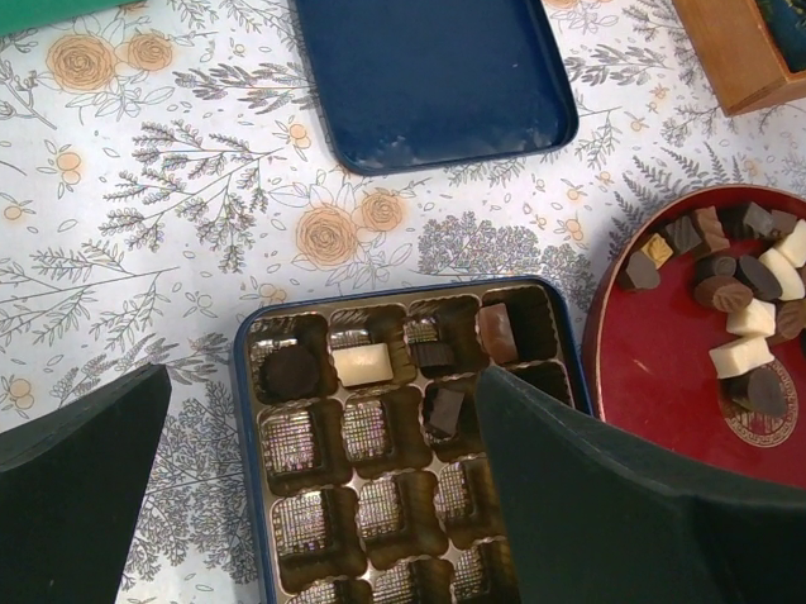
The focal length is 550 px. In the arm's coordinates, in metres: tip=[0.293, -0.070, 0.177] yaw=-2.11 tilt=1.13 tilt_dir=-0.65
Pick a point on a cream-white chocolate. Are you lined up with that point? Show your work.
Cream-white chocolate: at (743, 353)
Where the gripper would land, going straight down: (270, 405)
Offset right in the picture: about 0.327 m
Offset up in the picture: about 0.041 m
Picture right, in the arm's axes = (cos(yaw), sin(yaw)) = (cos(-2.11), sin(-2.11)) = (-0.513, -0.858)
Picture up, in the arm's axes = (-sin(yaw), cos(yaw)) = (0.858, -0.513)
Move = offset right * picture right + offset up * picture up = 0.327 * (-0.513, -0.858) + 0.041 * (0.858, -0.513) = (-0.133, -0.302) m
Goal = tip + move = (0.293, -0.070) + (-0.133, -0.302) = (0.160, -0.372) m
Distance to move = sqrt((-0.133)^2 + (-0.302)^2) = 0.330 m
Lined up (within 0.02 m)? 0.330 >= 0.02, so no
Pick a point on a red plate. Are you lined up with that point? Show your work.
Red plate: at (653, 332)
Where the gripper would land, going straight down: (270, 405)
Offset right in the picture: about 0.269 m
Offset up in the picture: about 0.056 m
Picture right, in the arm's axes = (cos(yaw), sin(yaw)) = (cos(-2.11), sin(-2.11)) = (-0.513, -0.858)
Picture up, in the arm's axes = (-sin(yaw), cos(yaw)) = (0.858, -0.513)
Move = offset right * picture right + offset up * picture up = 0.269 * (-0.513, -0.858) + 0.056 * (0.858, -0.513) = (-0.090, -0.260) m
Goal = tip + move = (0.293, -0.070) + (-0.090, -0.260) = (0.203, -0.330) m
Distance to move = sqrt((-0.090)^2 + (-0.260)^2) = 0.275 m
Lined up (within 0.02 m)? 0.275 >= 0.02, so no
